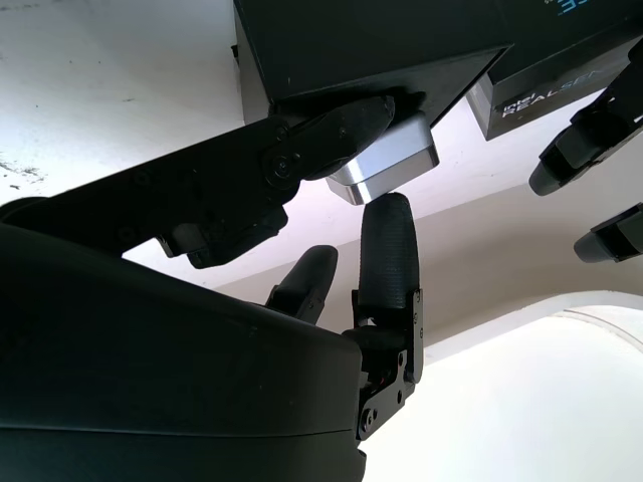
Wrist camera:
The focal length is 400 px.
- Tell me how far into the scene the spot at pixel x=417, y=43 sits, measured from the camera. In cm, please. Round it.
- It's about 12 cm away.
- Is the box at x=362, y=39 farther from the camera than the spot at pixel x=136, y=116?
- nope
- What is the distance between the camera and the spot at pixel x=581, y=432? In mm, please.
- The depth is 1072 mm.
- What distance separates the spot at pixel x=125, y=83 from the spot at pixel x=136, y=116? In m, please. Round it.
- Just about 0.02 m.
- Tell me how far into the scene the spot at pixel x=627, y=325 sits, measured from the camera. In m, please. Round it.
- Its depth is about 1.03 m.
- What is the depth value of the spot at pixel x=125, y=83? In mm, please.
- 146 mm or so.
